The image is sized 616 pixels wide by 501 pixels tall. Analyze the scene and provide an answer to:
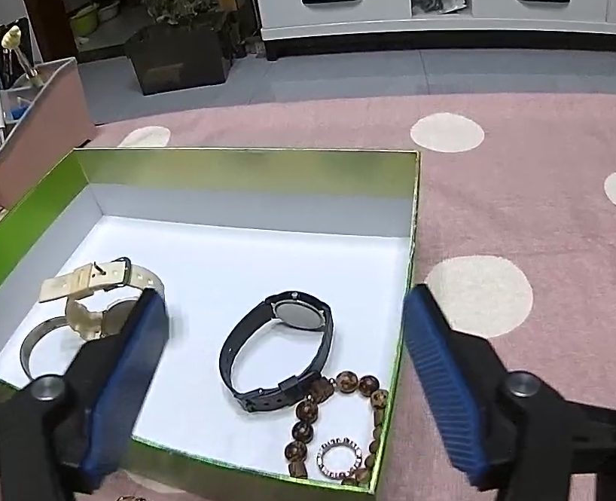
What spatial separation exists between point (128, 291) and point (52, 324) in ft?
0.206

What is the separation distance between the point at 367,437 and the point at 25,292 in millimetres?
260

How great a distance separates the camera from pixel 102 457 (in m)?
0.067

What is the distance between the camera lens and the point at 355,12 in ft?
5.179

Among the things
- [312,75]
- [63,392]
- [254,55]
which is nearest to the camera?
[63,392]

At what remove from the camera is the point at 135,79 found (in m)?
1.897

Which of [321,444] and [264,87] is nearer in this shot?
[321,444]

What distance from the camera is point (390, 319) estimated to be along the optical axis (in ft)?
0.906

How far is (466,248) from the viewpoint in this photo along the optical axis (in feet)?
1.019

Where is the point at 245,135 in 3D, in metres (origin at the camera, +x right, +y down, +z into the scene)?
(-0.063, -0.116, 0.461)

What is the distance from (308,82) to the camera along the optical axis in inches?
62.82

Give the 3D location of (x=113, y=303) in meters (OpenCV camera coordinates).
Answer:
(-0.137, 0.041, 0.308)

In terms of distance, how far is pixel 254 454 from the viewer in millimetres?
222

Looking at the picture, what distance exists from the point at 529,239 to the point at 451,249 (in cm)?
5.9

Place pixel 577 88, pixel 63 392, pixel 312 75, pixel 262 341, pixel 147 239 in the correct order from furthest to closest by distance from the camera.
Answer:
1. pixel 312 75
2. pixel 577 88
3. pixel 147 239
4. pixel 262 341
5. pixel 63 392

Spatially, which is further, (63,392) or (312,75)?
(312,75)

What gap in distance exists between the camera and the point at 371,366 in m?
0.253

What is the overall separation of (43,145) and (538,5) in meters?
1.746

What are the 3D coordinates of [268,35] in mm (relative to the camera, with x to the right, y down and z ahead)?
(-154, -845, 1694)

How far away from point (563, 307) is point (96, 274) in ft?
0.929

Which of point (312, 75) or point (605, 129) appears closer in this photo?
point (605, 129)

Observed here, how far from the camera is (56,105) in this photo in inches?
17.60

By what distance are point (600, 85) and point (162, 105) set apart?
1.646 metres
